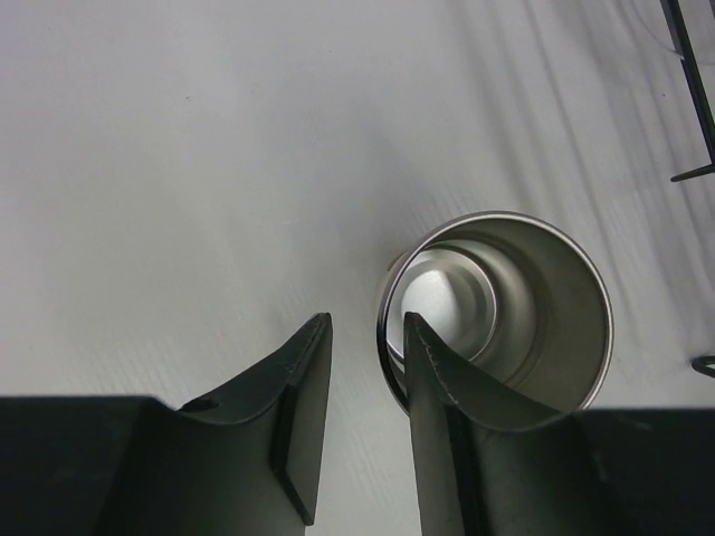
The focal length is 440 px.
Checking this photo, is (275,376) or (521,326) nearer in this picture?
(275,376)

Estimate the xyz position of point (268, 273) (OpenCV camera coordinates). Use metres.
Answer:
(-0.046, 0.002, 0.215)

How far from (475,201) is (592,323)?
93 mm

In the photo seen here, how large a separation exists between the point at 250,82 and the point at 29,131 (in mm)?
109

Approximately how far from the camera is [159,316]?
0.21 m

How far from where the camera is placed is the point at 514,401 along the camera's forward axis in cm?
7.5

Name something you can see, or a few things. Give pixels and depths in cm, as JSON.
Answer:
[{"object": "short round cup", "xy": [507, 296], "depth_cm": 19.6}]

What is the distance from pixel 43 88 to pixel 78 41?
2.9 centimetres

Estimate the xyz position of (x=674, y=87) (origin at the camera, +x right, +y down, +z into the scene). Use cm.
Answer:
(16.4, -9.6, 22.8)

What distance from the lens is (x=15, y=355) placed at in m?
0.21

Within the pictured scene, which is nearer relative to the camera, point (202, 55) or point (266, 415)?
point (266, 415)

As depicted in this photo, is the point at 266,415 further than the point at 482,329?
No

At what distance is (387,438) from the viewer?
21.8cm

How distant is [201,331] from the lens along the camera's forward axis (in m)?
0.21

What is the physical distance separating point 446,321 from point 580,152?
112 millimetres

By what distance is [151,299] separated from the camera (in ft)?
0.69

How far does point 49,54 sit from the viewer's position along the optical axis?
0.686 ft

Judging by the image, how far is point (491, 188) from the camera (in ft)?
0.73
